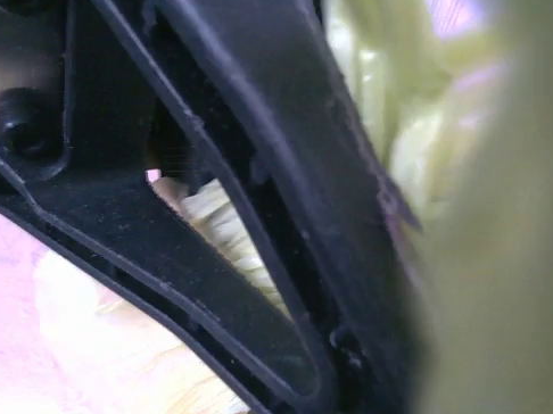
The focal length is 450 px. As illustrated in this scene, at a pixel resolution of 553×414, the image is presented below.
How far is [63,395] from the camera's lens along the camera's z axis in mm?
334

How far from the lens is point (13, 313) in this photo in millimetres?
373

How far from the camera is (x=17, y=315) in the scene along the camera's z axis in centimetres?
37.2

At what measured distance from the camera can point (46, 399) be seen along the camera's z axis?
0.33 metres
